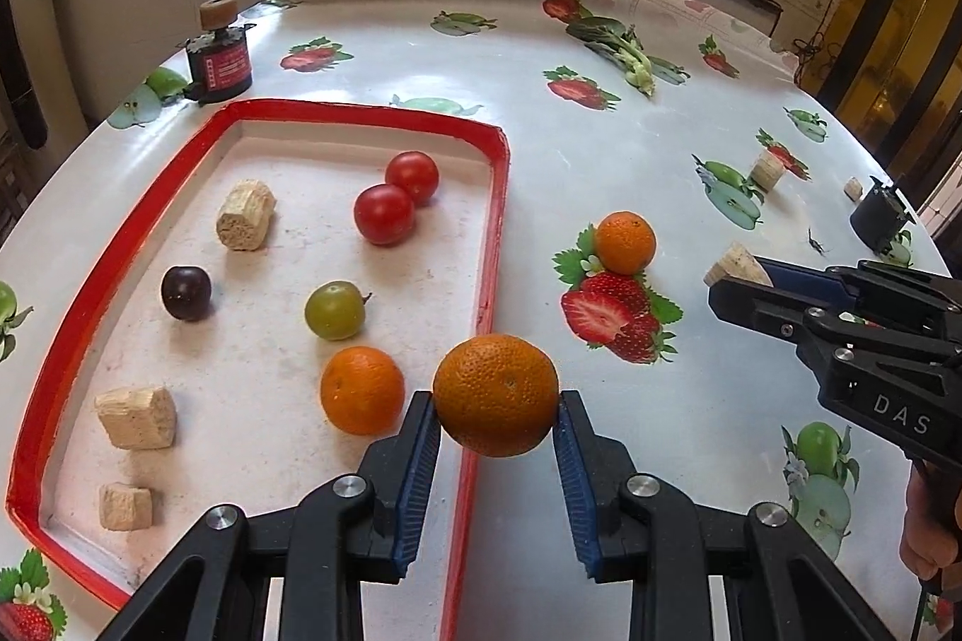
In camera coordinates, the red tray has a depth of 22 cm.
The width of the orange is 3 cm.
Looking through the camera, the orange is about 11 cm away.
